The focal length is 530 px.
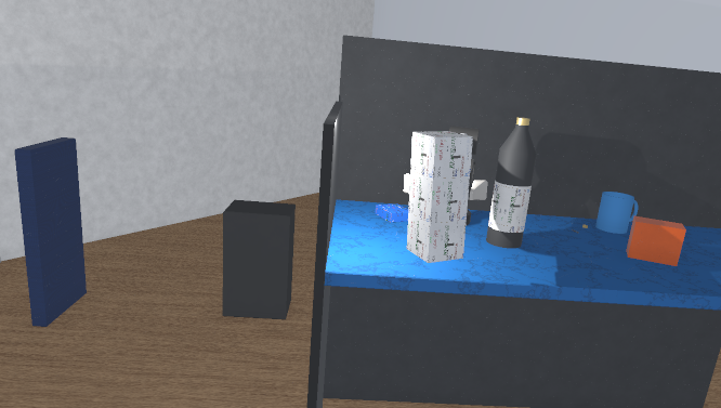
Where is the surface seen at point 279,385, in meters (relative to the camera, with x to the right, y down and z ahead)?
(-0.327, 0.745, 2.186)

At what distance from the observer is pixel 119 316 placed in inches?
104.95

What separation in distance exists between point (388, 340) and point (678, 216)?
1190mm

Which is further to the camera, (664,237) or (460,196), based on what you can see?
(664,237)

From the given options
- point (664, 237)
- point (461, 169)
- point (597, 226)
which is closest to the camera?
point (461, 169)

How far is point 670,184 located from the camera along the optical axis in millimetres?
1906

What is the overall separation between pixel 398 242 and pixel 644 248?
23.74 inches

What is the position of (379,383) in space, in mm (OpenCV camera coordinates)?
(78, 717, 2106)

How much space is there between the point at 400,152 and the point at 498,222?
664 millimetres

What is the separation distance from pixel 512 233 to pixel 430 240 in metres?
0.44

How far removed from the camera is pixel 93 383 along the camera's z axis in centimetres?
212.6

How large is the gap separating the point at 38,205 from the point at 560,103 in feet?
7.19

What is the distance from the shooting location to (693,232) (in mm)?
1575

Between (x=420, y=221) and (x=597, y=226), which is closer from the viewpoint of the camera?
(x=420, y=221)

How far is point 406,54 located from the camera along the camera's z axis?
1791 millimetres

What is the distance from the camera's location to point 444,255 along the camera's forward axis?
3.051 ft

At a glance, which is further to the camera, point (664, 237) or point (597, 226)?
point (597, 226)

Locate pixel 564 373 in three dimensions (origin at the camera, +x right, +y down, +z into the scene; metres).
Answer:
(0.829, 0.689, 2.103)

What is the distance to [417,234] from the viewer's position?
94.8 centimetres

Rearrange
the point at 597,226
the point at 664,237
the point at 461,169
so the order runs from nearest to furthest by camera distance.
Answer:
the point at 461,169 < the point at 664,237 < the point at 597,226

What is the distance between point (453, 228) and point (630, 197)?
33.96 inches

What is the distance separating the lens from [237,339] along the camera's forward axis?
252.7 cm

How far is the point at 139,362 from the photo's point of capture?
7.518 ft
